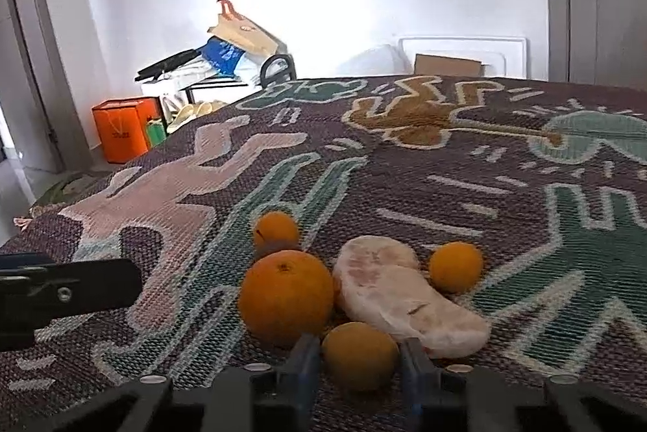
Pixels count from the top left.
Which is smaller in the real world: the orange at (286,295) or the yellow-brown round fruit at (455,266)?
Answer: The yellow-brown round fruit.
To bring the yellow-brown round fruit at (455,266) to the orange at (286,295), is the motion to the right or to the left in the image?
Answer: Left.
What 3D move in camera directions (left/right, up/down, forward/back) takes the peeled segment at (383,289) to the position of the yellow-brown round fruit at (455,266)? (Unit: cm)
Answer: 3.3 cm right, then 0.9 cm up, then 1.2 cm forward.
